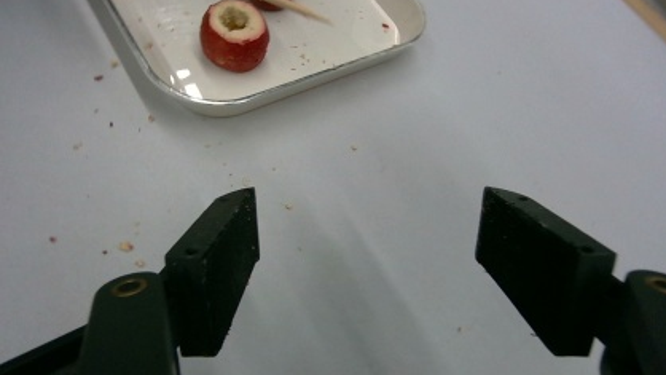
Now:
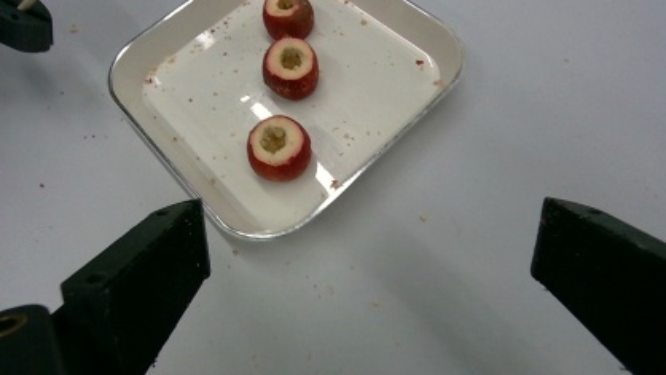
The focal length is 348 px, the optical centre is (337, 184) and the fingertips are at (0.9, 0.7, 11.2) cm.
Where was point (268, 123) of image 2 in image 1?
[232, 4]
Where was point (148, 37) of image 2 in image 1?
out of view
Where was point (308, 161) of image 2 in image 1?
[260, 59]
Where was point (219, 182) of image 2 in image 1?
[156, 49]
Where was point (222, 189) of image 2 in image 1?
[159, 56]
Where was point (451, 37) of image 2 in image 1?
[418, 9]
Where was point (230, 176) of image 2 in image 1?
[170, 47]
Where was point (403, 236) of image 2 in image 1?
[331, 157]
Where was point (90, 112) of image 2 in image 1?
out of view
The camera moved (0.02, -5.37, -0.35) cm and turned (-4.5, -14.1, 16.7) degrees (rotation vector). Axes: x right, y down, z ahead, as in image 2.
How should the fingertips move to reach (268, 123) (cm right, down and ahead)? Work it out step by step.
Match in image 1: (232, 4)
Lens distortion: small
Without the rotation = (232, 4) rotated by (4.5, 14.1, -16.7) degrees = (268, 6)
Disparity in y = 6 - 123 = -117 px
Pixels from centre = 6 - 184 = -178 px
Depth = (focal length · move down - pixels from centre · move ahead) / disparity = (348 · (-5.37) - (-178) · (-0.35)) / (-117) = (-1868.76 - 62.3) / (-117) = -1931.06 / (-117) = 16.5 cm
Right of the camera = (x - centre x) · depth / focal length = (268 - 337) · 16.5 / 348 = -3.3 cm
Down from the camera = (y - centre y) · depth / focal length = (123 - 184) · 16.5 / 348 = -2.9 cm
Offset = (right, down, depth) - fingertips = (-3.3, -2.9, 16.5) - (0.9, 0.7, 11.2) = (-4.2, -3.6, 5.3) cm
If I closed now, would that point be between the fingertips? no
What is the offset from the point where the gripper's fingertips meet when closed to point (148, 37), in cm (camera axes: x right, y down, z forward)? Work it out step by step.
Match in image 1: out of view, so can't triangulate
Depth ≈ 19.7 cm
Right of the camera = (x - centre x) · depth / focal length = (148 - 337) · 19.7 / 348 = -10.7 cm
Down from the camera = (y - centre y) · depth / focal length = (37 - 184) · 19.7 / 348 = -8.3 cm
Offset = (right, down, depth) - fingertips = (-10.7, -8.3, 19.7) - (0.9, 0.7, 11.2) = (-11.6, -9.0, 8.5) cm
If I closed now, would that point be between the fingertips? no
